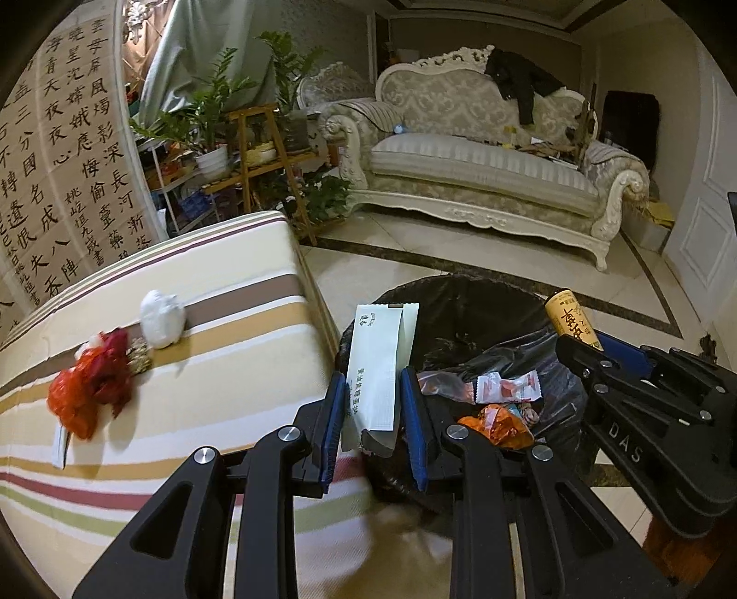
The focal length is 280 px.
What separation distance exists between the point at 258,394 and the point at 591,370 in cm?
18.0

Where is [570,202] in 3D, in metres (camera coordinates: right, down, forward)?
(0.993, -0.536, 1.085)

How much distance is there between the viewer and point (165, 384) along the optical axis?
0.155 metres

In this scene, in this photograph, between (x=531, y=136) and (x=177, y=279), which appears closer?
(x=177, y=279)

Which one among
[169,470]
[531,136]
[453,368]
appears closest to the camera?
[169,470]

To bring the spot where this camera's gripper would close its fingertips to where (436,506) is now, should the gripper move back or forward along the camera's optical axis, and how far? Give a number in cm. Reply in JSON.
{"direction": "forward", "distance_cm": 2.6}

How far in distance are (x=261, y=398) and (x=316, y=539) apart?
3.37 inches

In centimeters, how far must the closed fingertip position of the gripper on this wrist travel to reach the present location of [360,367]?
1.0

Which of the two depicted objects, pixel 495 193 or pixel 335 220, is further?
pixel 335 220

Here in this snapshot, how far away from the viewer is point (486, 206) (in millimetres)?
1332

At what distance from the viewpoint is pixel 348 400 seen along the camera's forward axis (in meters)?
0.117

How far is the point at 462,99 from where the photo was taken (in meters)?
1.444

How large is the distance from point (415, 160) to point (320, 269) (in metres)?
0.731

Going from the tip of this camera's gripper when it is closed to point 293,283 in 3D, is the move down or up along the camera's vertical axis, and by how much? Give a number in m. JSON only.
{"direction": "up", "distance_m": 0.057}

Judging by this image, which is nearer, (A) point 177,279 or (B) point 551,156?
(A) point 177,279

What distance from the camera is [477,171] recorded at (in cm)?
119.9

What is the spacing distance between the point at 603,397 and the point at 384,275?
1.196m

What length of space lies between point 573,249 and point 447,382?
1.658 m

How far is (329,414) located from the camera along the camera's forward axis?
0.292ft

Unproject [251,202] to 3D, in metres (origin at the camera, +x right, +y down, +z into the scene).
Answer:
(-0.542, -0.485, 1.124)

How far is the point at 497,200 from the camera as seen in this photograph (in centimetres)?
128.9

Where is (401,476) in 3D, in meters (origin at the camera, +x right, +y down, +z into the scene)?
(0.022, 0.125, 0.186)

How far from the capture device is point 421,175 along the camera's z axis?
1330mm

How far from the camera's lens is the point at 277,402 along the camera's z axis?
0.149 metres

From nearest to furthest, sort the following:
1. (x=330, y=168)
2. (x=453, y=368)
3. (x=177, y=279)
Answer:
1. (x=177, y=279)
2. (x=453, y=368)
3. (x=330, y=168)

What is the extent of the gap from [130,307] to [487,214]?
1.522 m

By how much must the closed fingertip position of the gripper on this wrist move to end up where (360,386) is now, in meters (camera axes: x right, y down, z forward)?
(-0.005, -0.001, -0.009)
